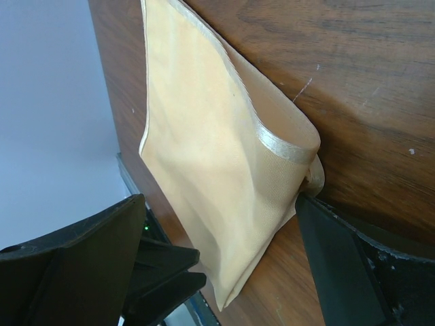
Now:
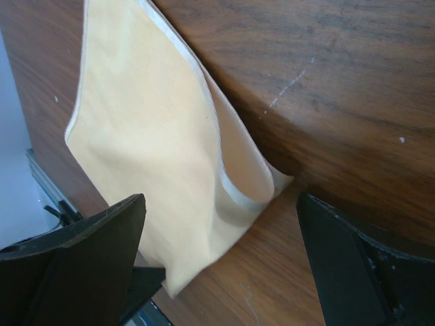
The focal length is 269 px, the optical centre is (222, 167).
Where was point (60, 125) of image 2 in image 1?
[136, 133]
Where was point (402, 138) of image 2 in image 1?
[411, 150]
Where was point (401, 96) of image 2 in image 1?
[406, 101]
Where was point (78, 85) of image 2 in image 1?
[146, 99]
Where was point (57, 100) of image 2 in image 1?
[133, 112]
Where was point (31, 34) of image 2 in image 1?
[117, 58]
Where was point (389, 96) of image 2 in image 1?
[394, 102]
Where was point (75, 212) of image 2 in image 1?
[148, 209]
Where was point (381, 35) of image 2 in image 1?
[381, 36]
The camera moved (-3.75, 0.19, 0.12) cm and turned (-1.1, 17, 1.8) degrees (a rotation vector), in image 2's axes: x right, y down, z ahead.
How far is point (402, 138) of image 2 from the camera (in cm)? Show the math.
Match in image 1: (411, 150)
Lens distortion: small
Without the rotation = (411, 150) rotated by (1.1, -17, -1.8) degrees = (309, 144)
Disparity in x = 309 - 402 = -93 px
Pixels from centre = 309 - 222 = 87 px
Depth = (focal length * move right - pixels from centre * move ahead) / disparity = (269 * (-3.75) - 87 * 0.12) / (-93) = (-1008.75 - 10.44) / (-93) = -1019.19 / (-93) = 11.0 cm
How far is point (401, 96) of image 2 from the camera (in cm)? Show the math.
Match in image 1: (406, 101)
Lens distortion: small
Without the rotation = (406, 101) rotated by (1.1, -17, -1.8) degrees = (305, 101)
Disparity in x = 305 - 401 = -96 px
Pixels from centre = 305 - 222 = 83 px
Depth = (focal length * move right - pixels from centre * move ahead) / disparity = (269 * (-3.75) - 83 * 0.12) / (-96) = (-1008.75 - 9.96) / (-96) = -1018.71 / (-96) = 10.6 cm
